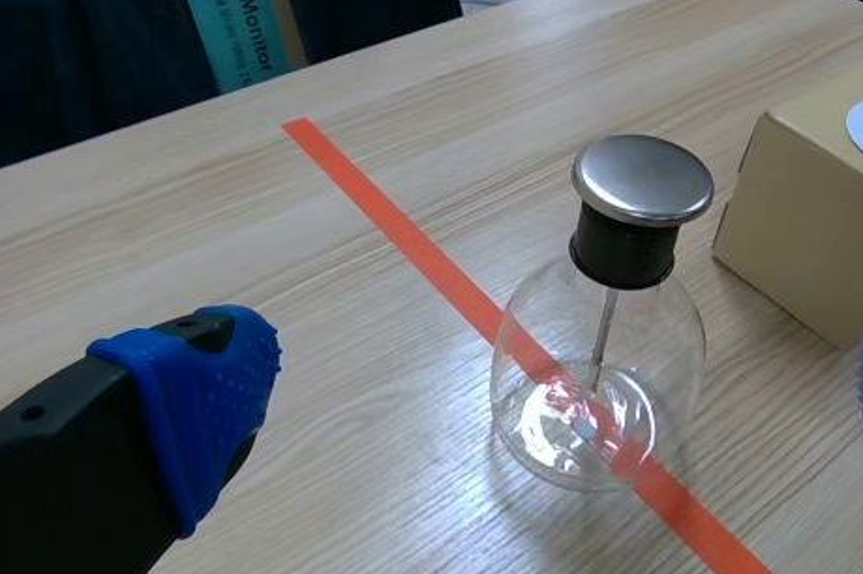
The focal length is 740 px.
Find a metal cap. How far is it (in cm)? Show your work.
Location: (642, 181)
Opposite edges: (573, 181), (711, 181)
Span in the image = 711 − 573 = 138 px
True span ≈ 4.8 cm
Distance = focal length × true span ÷ span in the image = 740 × 4.8 ÷ 138 = 25.7 cm
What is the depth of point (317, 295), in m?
0.417
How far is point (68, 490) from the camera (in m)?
0.073
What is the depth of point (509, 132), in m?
0.524
